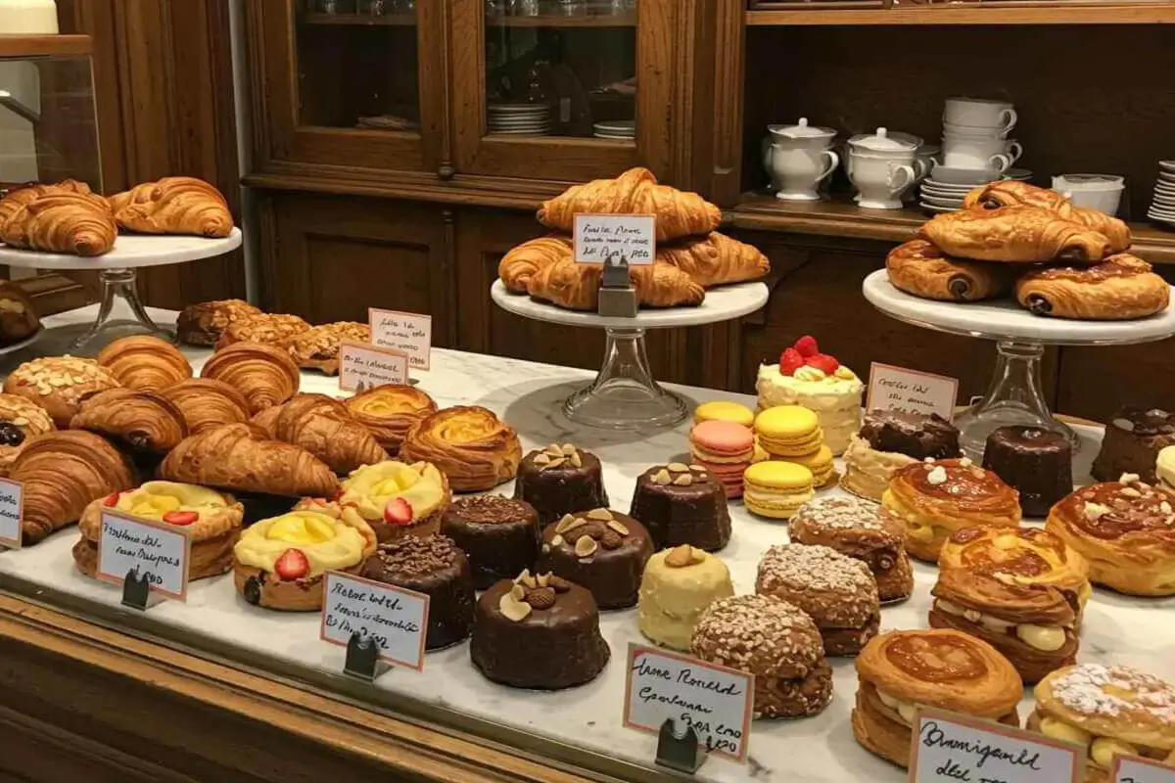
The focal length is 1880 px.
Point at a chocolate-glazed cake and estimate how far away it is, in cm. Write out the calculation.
Pixel: (539, 634)
Edge pixels: (474, 622), (607, 647)
Apparent size = √((607 − 474)² + (647 − 622)²) = 135 px
True size ≈ 8.3 cm
Distance = focal length × true size ÷ apparent size = 1880 × 8.3 ÷ 135 = 115.6 cm
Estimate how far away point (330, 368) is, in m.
1.753
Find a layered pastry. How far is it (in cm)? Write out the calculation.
Pixel: (928, 684)
Edge pixels: (857, 702), (1014, 667)
Apparent size = √((1014 − 857)² + (702 − 667)²) = 161 px
True size ≈ 9.3 cm
Distance = focal length × true size ÷ apparent size = 1880 × 9.3 ÷ 161 = 108.6 cm
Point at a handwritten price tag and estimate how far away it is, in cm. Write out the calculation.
Pixel: (689, 699)
Edge pixels: (628, 674), (750, 723)
Apparent size = √((750 − 628)² + (723 − 674)²) = 131 px
True size ≈ 7.6 cm
Distance = focal length × true size ÷ apparent size = 1880 × 7.6 ÷ 131 = 109.1 cm
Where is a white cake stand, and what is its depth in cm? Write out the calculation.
Pixel: (629, 353)
Edge pixels: (563, 402), (765, 301)
Apparent size = √((765 − 563)² + (402 − 301)²) = 226 px
True size ≈ 20.0 cm
Distance = focal length × true size ÷ apparent size = 1880 × 20.0 ÷ 226 = 166.4 cm
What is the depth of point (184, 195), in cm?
189.6
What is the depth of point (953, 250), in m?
1.553
